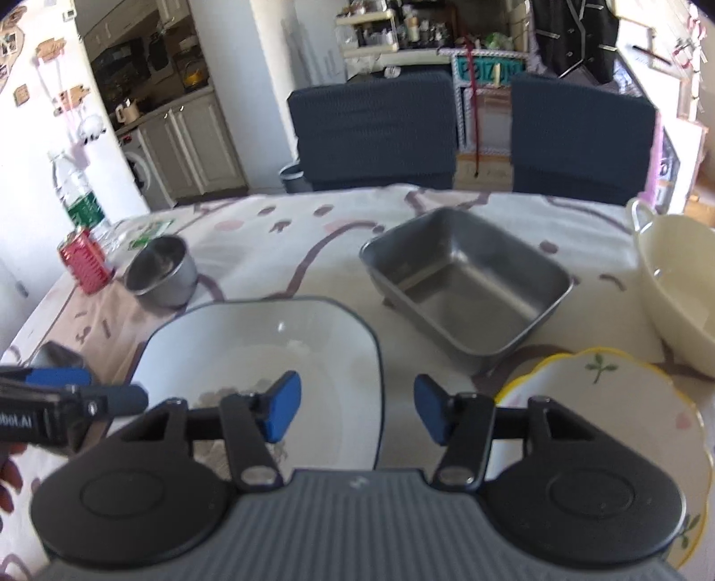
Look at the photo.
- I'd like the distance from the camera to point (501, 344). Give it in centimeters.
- About 23.7 cm
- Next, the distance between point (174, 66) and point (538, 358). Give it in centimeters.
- About 319.6 cm
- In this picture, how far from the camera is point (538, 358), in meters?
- About 0.220 m
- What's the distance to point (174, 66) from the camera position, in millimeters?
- About 1967 mm
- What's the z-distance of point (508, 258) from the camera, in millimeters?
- About 274 mm
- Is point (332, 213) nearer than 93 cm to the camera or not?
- Yes
